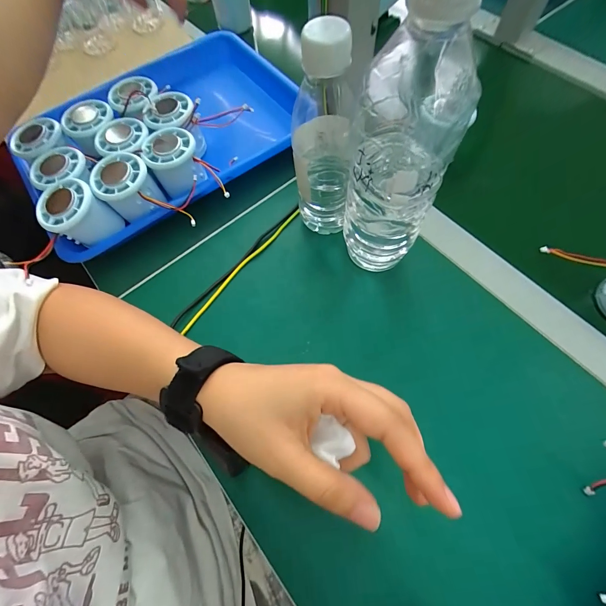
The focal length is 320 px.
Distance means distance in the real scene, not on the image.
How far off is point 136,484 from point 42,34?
46.9cm

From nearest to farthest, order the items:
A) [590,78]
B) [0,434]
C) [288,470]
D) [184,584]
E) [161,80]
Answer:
[288,470] → [0,434] → [184,584] → [161,80] → [590,78]

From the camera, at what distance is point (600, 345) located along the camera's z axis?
0.29 m

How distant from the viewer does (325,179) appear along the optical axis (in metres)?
0.33

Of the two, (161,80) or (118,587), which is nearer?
(118,587)

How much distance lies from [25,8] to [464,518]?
24.16 inches

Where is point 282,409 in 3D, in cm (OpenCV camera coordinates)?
(-1.1, 5.8, 17.3)

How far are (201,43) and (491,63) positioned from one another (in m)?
0.45

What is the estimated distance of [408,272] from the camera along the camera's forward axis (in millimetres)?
314

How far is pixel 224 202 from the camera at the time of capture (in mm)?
368

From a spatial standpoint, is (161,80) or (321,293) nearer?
(321,293)

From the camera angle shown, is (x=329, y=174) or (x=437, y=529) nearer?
(x=437, y=529)

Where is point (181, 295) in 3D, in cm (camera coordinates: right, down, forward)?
(-14.0, -0.9, 36.3)

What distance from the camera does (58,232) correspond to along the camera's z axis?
11.94 inches

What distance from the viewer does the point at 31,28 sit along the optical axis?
31.7 centimetres

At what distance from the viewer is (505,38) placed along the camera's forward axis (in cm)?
43.7

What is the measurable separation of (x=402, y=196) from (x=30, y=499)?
1.076 feet

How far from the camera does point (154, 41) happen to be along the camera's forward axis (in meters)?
0.55

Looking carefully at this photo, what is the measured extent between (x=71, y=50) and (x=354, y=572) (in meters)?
0.80

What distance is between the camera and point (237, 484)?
0.26 meters

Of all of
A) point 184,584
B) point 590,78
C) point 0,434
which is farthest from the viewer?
point 590,78

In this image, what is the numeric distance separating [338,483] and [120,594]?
242 millimetres

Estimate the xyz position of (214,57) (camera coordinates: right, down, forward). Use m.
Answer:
(-0.128, -0.354, 0.455)
